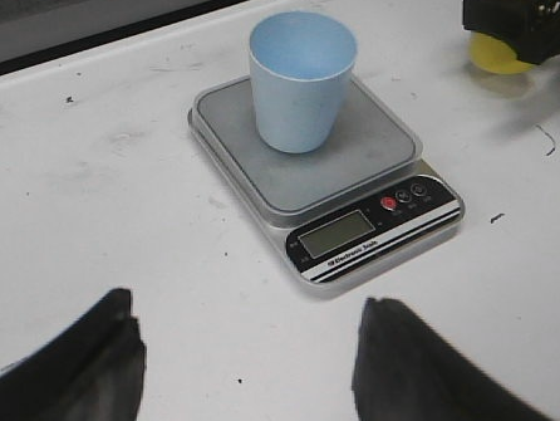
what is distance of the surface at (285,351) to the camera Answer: Around 41 cm
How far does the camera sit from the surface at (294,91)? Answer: Around 40 cm
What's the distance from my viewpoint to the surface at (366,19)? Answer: Around 65 cm
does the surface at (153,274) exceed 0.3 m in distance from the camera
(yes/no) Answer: Yes
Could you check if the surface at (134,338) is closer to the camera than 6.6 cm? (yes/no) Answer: No
